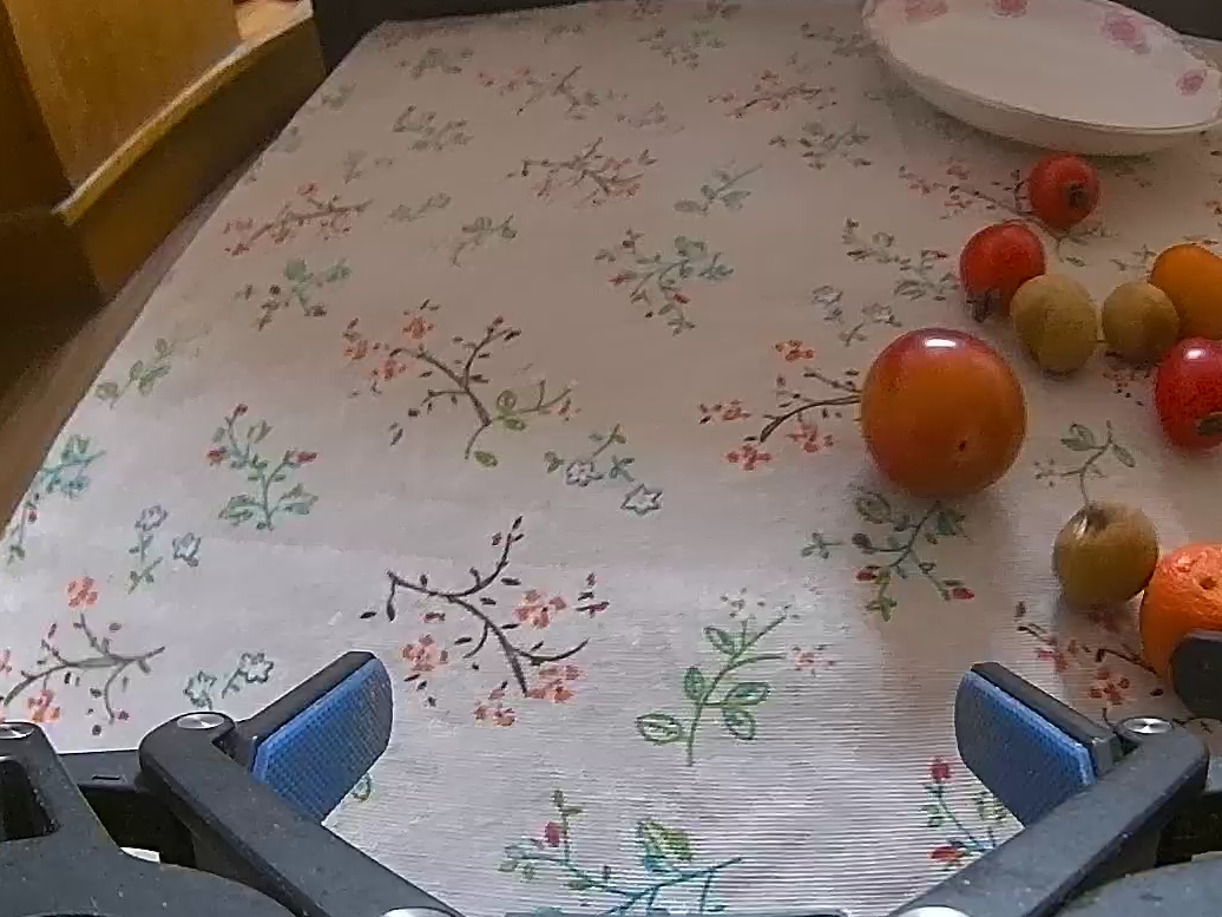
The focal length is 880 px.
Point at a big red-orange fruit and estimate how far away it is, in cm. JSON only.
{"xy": [943, 411], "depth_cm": 20.3}
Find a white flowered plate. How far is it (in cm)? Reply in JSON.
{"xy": [1043, 66], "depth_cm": 38.8}
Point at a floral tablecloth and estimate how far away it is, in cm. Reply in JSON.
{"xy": [447, 379], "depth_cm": 25.7}
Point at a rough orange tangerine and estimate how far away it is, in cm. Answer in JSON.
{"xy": [1214, 603], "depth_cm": 17.0}
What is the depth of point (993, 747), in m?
0.120
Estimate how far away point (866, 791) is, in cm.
17.3
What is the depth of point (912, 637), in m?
0.198
